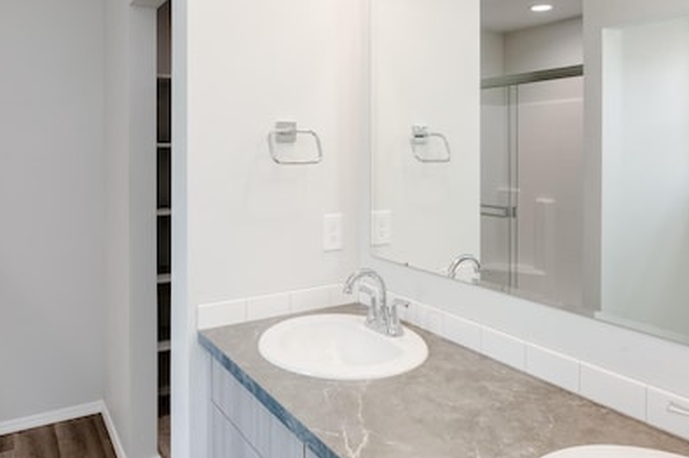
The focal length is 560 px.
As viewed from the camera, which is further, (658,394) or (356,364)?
(356,364)

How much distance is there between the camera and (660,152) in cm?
111

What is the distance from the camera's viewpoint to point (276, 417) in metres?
1.31

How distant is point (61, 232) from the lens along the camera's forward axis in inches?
121

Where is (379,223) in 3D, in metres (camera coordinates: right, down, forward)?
(0.12, -0.02, 1.96)

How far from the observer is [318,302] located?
6.45 ft

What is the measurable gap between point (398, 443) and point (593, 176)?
2.41ft

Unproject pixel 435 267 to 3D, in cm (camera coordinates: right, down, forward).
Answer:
(28, 11, 173)

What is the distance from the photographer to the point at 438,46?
1.69 metres

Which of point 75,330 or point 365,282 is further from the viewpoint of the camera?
point 75,330

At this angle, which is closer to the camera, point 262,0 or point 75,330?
point 262,0

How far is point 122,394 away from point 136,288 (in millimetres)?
554

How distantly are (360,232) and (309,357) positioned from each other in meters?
0.52

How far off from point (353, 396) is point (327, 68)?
3.62ft

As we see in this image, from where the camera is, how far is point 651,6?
110cm

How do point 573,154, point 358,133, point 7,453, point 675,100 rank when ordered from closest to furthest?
point 675,100, point 573,154, point 358,133, point 7,453

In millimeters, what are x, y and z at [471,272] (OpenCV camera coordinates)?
(367, 121, 1602)

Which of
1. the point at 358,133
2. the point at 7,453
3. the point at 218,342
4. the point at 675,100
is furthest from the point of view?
the point at 7,453

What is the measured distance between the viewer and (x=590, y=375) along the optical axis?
48.6 inches

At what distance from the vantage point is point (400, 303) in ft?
5.98

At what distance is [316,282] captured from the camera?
1.97 meters

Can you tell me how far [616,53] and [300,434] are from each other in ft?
3.52

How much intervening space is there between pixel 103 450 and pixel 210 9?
89.2 inches
